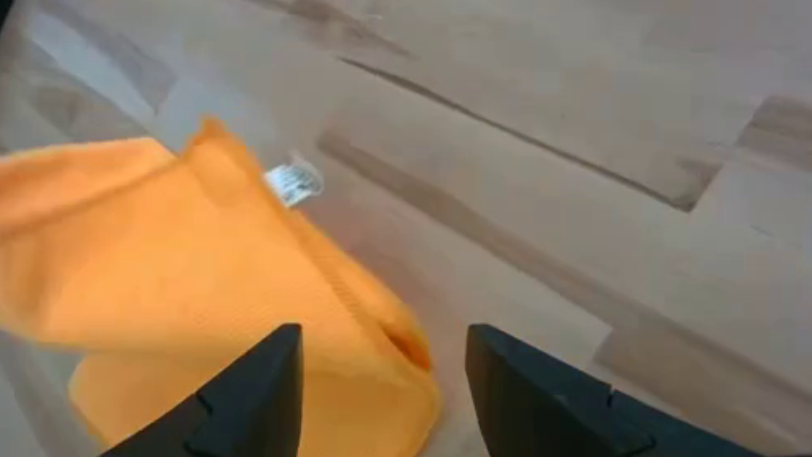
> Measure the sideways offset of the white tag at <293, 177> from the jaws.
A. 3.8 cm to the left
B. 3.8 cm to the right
A. 3.8 cm to the left
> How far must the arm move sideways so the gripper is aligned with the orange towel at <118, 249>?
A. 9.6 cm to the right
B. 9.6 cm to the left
B. 9.6 cm to the left
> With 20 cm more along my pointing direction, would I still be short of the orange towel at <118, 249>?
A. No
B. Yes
A. No
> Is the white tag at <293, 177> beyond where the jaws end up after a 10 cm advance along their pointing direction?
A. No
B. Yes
B. Yes
